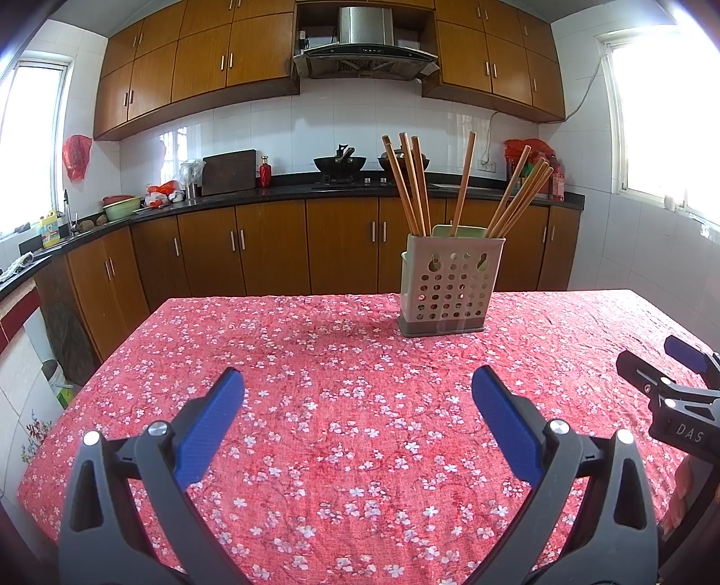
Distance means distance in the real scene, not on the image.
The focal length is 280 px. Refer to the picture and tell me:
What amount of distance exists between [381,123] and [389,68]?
0.44 meters

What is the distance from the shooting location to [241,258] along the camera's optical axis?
1442mm

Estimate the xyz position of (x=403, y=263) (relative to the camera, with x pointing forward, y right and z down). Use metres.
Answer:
(0.368, 0.060, -0.041)

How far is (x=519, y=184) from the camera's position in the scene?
69.70 inches

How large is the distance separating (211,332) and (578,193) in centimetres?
236.7

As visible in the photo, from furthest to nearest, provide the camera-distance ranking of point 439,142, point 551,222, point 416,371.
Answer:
point 439,142, point 551,222, point 416,371

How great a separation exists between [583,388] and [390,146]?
0.37 metres

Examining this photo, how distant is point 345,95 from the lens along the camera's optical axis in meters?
1.61

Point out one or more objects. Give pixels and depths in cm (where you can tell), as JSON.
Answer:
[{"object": "red floral tablecloth", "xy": [343, 418], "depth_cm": 25.0}, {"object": "tiles", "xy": [278, 135], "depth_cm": 168.5}, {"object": "hood", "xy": [365, 41]}, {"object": "perforated plastic holder", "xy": [450, 289], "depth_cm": 35.7}]

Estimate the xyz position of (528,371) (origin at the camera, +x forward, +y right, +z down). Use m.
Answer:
(0.296, 0.217, 0.100)

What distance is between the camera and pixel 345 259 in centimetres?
151.6

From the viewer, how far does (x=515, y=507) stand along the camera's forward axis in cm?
14.3

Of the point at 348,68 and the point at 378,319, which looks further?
the point at 348,68

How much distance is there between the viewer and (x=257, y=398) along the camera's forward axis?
26.9cm

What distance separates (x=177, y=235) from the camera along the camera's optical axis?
52.66 inches

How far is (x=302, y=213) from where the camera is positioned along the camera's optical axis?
138.4 centimetres

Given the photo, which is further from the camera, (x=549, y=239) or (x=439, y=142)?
(x=439, y=142)

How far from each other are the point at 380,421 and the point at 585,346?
0.36 m
